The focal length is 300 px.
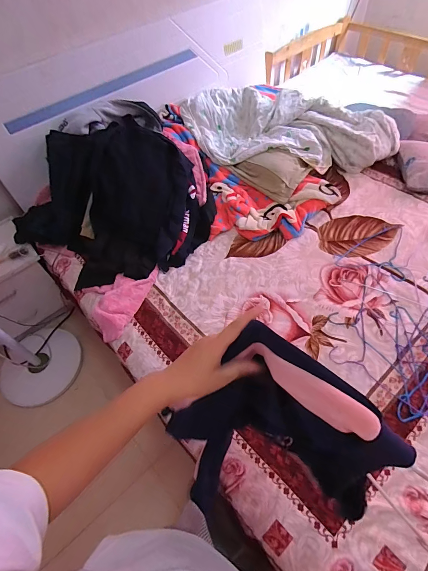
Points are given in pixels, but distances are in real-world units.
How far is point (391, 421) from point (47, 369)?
1.606 meters

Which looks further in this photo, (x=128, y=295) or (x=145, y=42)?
(x=145, y=42)

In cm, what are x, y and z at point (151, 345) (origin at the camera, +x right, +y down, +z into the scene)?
(-23.0, 22.3, 113.0)

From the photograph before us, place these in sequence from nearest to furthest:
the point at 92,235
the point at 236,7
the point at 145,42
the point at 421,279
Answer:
the point at 421,279, the point at 92,235, the point at 145,42, the point at 236,7

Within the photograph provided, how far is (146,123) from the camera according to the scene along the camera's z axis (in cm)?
160.7

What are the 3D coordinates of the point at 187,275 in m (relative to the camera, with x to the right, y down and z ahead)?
(-0.114, -0.042, 1.300)

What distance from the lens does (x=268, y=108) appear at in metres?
1.723

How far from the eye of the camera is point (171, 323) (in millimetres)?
1177

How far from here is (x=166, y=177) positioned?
1.410 m

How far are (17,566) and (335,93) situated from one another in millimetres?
2894

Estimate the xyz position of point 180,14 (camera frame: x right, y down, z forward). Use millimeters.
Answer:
(-177, -1414, 1591)

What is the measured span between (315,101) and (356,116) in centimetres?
22.9

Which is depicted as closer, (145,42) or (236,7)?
(145,42)

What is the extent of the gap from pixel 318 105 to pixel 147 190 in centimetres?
102.2

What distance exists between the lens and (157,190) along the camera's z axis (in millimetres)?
1406

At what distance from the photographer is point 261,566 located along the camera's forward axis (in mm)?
1092

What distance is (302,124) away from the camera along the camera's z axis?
1.597 metres

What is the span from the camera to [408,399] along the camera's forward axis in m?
0.952

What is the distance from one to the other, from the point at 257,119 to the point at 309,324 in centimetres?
120.6

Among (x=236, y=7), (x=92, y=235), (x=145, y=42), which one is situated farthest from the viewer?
(x=236, y=7)

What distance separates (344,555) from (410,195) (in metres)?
1.494

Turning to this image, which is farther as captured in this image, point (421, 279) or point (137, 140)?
point (137, 140)

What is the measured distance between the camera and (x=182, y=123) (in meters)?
1.688
